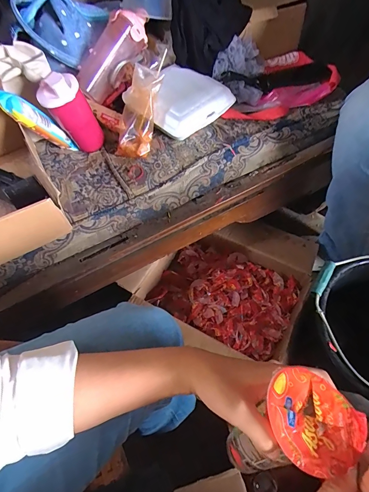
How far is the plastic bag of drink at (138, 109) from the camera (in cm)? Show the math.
Edge pixels: (164, 49), (145, 156)
Physical span ~ 21.2 cm
Span in pixels = sqrt((164 - 145)**2 + (156 - 49)**2) = 109 px
Focal length ~ 300 px
Depth = focal length * physical span / span in pixels = 300 * 21.2 / 109 = 58.3 cm
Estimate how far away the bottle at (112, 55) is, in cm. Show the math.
Edge pixels: (142, 9), (90, 97)
Physical span ~ 22.2 cm
Span in pixels = sqrt((142 - 90)**2 + (97 - 9)**2) = 102 px
Depth = focal length * physical span / span in pixels = 300 * 22.2 / 102 = 65.3 cm
